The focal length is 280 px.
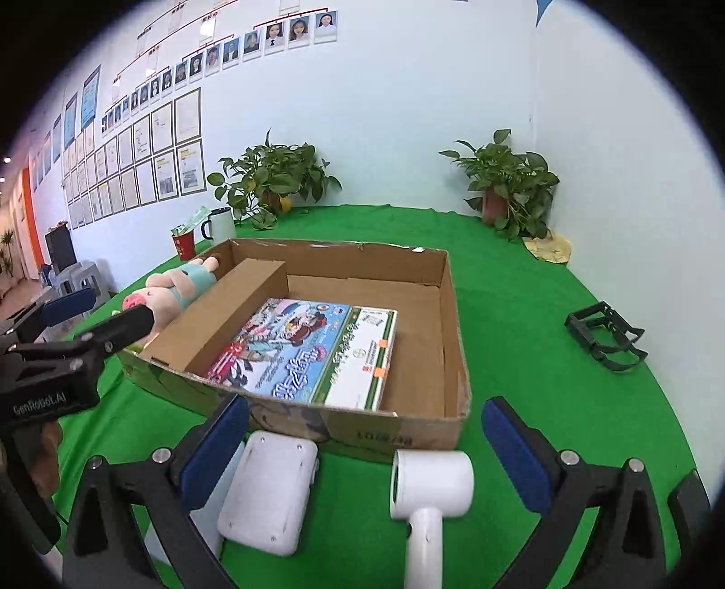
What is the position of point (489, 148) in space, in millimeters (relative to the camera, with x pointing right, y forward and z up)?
(454, 816, 606)

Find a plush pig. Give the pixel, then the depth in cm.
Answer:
(177, 286), 31.7 cm

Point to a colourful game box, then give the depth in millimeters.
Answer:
(290,349), 299 millimeters

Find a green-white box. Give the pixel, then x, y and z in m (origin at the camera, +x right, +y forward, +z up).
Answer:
(367, 354), at (0.003, 0.290, -0.042)

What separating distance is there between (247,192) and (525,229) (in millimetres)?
1027

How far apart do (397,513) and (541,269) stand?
69.7 centimetres

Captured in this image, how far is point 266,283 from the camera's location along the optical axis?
38.8cm

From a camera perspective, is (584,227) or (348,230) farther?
(348,230)

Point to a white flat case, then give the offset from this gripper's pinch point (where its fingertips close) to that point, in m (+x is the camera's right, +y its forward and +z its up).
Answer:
(272, 490), offset (-0.074, 0.050, -0.101)

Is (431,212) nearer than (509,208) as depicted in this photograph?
No

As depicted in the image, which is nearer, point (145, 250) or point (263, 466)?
point (263, 466)

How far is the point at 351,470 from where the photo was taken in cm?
22.2

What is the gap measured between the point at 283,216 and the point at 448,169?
71.7 centimetres

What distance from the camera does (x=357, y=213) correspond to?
3.423 feet

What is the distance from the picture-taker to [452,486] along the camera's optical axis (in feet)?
0.522

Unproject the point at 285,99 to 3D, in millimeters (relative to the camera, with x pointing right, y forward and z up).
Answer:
(-365, 962, 982)

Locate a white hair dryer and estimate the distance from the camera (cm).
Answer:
(426, 494), 15.8 cm

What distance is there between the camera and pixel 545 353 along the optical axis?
0.350 metres

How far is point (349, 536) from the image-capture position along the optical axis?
16.9cm

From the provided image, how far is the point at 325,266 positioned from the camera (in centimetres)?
51.8

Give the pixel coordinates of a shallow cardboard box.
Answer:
(453, 345)

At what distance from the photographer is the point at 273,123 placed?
3.388ft

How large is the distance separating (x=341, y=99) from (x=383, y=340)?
114.4cm
